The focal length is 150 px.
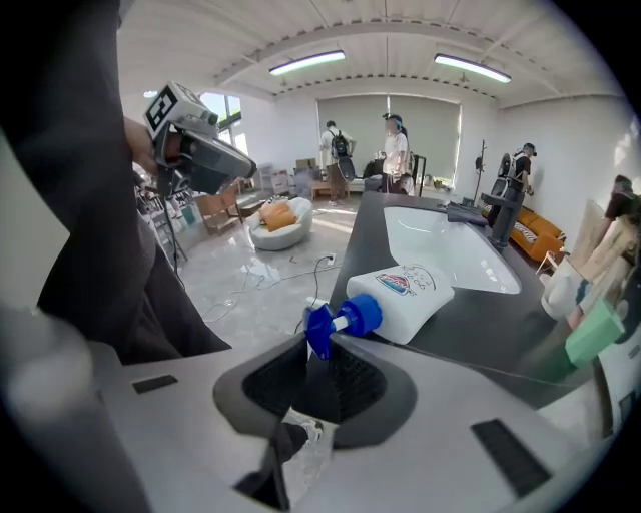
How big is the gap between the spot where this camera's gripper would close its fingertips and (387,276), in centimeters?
8.5

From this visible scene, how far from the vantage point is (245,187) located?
152.39 inches

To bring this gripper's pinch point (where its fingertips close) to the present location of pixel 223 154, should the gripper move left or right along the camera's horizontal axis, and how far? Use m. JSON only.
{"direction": "left", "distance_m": 0.109}

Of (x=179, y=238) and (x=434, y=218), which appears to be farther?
(x=179, y=238)

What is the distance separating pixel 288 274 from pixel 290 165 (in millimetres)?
3539

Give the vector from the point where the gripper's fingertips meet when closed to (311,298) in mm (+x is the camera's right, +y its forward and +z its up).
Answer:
(-55, 1068, -255)

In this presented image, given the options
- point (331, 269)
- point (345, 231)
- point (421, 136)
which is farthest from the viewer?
point (421, 136)

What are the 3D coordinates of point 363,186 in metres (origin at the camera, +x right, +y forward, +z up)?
(1.058, 3.423, 1.774)

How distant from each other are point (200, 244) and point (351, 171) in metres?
3.078

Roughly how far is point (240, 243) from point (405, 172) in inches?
103.45

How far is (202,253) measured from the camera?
1932 millimetres

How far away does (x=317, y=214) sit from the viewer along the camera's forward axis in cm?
272.5

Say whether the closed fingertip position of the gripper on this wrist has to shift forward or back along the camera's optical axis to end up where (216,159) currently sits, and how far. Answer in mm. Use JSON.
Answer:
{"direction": "forward", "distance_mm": 38}

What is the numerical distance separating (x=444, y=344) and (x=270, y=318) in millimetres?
1095

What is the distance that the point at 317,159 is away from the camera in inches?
136.76

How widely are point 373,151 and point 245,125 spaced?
3.673 metres

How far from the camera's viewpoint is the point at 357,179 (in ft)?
11.339

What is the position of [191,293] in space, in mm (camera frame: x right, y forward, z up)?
(-1341, 1288, -354)

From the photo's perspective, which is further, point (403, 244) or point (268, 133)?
point (268, 133)

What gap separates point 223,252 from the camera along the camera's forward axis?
1886mm

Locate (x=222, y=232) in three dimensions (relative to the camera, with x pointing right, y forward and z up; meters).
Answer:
(-1.758, 2.451, 0.477)

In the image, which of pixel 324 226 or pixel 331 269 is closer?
pixel 331 269

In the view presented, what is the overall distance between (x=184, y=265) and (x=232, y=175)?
241.3 cm

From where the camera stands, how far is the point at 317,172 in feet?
11.119

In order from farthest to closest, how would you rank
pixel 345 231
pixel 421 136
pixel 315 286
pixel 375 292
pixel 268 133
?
1. pixel 268 133
2. pixel 421 136
3. pixel 345 231
4. pixel 315 286
5. pixel 375 292

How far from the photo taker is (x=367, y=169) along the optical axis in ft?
10.819

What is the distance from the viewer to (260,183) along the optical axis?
382.8cm
